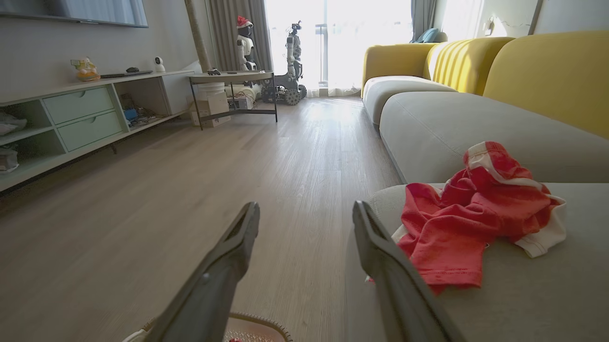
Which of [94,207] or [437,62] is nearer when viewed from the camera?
[94,207]

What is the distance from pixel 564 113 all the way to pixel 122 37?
303.7cm

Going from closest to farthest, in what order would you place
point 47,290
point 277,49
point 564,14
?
point 47,290 → point 564,14 → point 277,49

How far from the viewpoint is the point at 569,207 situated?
13.85 inches

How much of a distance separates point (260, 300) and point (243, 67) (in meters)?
3.39

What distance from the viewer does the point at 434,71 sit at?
2302mm

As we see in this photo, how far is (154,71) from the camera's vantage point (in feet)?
8.00

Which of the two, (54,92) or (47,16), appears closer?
(54,92)

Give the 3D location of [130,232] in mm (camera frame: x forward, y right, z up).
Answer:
(969, -707, -249)

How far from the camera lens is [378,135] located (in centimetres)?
195.7

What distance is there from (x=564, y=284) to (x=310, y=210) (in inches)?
32.96

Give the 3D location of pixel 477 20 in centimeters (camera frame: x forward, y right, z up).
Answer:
(222.7, 166.7, 144.6)

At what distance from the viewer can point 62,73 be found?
1588 millimetres

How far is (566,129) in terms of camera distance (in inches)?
29.30

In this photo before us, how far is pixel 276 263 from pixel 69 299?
2.051ft

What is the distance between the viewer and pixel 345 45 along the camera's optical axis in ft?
12.27

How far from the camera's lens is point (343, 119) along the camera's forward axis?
97.69 inches

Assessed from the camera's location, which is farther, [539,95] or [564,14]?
[564,14]

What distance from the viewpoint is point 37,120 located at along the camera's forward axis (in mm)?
1247

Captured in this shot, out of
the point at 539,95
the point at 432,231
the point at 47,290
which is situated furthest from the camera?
the point at 539,95

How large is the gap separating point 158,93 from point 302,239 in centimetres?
200.2

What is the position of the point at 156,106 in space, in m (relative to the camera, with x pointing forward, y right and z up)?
(2.154, -1.330, 0.587)

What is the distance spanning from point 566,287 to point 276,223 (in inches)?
32.72
